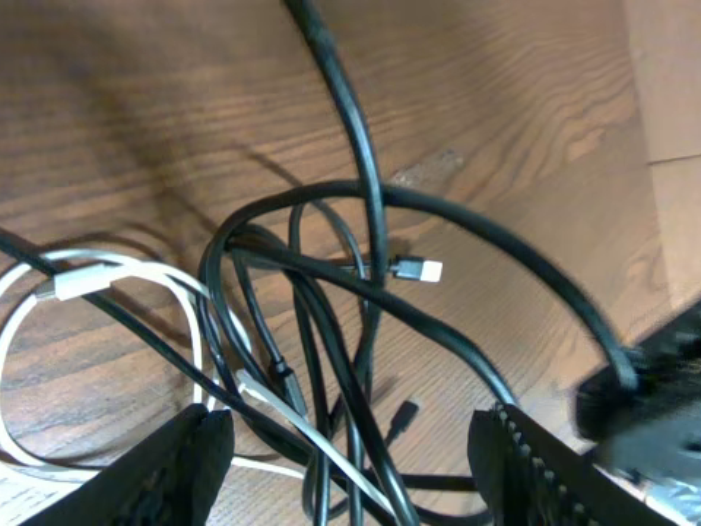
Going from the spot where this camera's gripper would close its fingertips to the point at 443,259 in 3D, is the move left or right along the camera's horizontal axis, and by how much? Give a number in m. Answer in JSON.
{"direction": "right", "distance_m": 0.068}

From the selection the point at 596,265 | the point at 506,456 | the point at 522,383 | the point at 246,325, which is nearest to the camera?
the point at 506,456

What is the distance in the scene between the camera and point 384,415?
295 millimetres

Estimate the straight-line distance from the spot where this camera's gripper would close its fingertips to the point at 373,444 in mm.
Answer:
28

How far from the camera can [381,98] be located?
1.011 ft

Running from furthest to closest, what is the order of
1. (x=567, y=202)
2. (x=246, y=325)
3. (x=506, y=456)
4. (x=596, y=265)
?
(x=596, y=265) → (x=567, y=202) → (x=246, y=325) → (x=506, y=456)

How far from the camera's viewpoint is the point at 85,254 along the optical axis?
0.609ft

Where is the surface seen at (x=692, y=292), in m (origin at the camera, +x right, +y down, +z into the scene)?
(0.517, 0.045, 0.708)

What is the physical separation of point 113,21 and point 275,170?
0.095 metres

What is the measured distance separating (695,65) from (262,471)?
0.728 meters

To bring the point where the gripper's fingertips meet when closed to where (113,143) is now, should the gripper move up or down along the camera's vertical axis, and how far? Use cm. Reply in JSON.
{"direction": "up", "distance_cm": 8.3}

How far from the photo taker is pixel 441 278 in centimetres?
34.1

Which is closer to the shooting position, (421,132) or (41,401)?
(41,401)

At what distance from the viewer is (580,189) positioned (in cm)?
51.9

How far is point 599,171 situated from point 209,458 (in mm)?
583

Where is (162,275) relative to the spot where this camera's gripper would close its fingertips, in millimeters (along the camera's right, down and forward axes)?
(-79, -29, 106)

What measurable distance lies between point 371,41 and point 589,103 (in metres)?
0.362

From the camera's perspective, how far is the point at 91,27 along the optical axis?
0.192 m

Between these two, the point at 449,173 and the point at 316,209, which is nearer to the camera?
the point at 316,209

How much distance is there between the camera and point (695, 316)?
0.301ft

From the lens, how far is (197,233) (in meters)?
0.219

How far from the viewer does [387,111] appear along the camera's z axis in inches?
12.24

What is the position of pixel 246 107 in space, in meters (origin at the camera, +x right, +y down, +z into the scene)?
(-0.053, -0.079, 0.240)

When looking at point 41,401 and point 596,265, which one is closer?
point 41,401

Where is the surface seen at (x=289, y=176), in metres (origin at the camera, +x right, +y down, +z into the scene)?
(-0.033, -0.047, 0.256)

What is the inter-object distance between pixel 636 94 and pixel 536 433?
75.3cm

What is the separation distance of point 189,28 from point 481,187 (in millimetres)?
248
